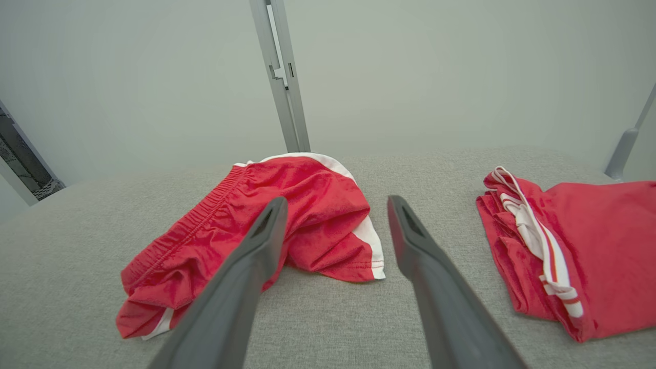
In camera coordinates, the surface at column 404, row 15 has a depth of 592 millimeters.
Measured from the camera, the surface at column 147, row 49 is 698 millimeters away.
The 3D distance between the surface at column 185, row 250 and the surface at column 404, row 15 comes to 666 millimeters.
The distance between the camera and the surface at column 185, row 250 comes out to 206 millimeters.
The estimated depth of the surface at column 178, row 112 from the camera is 792 millimeters.
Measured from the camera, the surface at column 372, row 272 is 231 millimeters away.
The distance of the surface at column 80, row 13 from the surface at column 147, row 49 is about 207 millimeters.
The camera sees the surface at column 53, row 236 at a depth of 367 millimeters.
